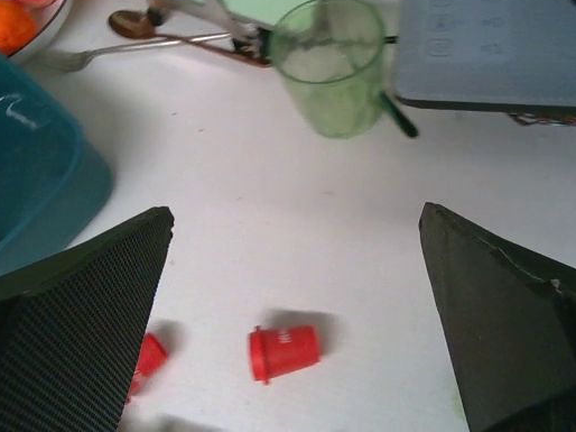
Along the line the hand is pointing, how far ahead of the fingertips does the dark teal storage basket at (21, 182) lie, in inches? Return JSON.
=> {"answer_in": 6.9}
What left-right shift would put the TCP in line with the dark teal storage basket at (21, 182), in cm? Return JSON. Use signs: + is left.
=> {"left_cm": 25.9}
